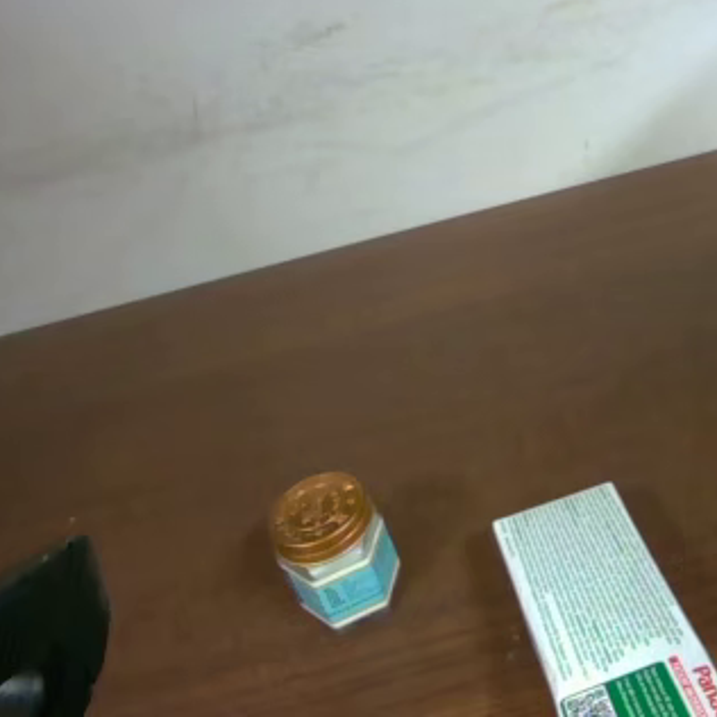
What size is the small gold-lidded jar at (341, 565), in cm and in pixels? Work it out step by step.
Physical size ≈ 5.9 cm
Edge pixels: (300, 482), (366, 614)
Size in the image = √((366 - 300)² + (614 - 482)²) = 148 px
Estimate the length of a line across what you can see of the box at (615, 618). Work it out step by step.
Physical size ≈ 4.7 cm
Edge pixels: (537, 647), (673, 597)
Size in the image = √((673 - 537)² + (647 - 597)²) = 145 px
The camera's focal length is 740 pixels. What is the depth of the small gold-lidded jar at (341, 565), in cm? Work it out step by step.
Distance = focal length × physical size / size in the image = 740 × 5.9 / 148 = 29.5 cm
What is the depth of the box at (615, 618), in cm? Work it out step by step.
Distance = focal length × physical size / size in the image = 740 × 4.7 / 145 = 24.0 cm
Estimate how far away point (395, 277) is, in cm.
55.7
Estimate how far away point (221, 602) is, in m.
0.326
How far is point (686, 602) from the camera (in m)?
0.271
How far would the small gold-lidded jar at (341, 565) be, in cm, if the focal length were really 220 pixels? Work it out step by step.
Distance = focal length × physical size / size in the image = 220 × 5.9 / 148 = 8.8 cm
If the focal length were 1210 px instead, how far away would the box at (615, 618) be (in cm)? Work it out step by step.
Distance = focal length × physical size / size in the image = 1210 × 4.7 / 145 = 39.2 cm
